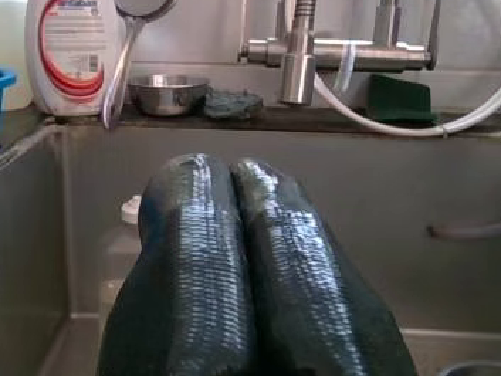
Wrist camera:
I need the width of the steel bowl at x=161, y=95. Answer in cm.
7.6 centimeters
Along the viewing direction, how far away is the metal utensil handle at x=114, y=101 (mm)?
I'd say 570 millimeters.
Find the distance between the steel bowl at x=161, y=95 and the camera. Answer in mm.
Looks like 565 millimeters.
